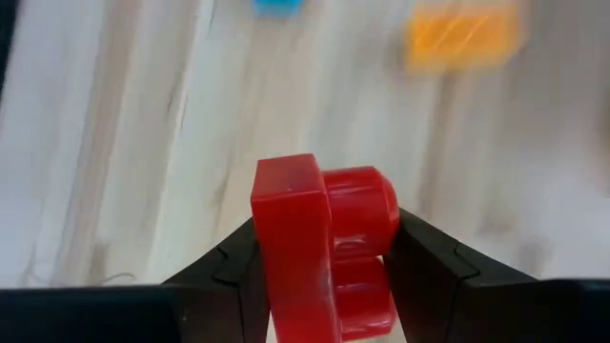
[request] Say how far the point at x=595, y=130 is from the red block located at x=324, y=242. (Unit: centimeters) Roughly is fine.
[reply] The distance is about 22 cm.
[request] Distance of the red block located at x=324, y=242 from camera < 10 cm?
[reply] yes
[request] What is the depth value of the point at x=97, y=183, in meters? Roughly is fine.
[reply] The point at x=97, y=183 sits about 0.22 m away.
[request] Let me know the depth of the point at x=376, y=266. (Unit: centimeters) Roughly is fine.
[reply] 9 cm or so.
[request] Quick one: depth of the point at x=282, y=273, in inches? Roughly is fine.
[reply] That's 3 in.
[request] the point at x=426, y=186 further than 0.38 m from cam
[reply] no
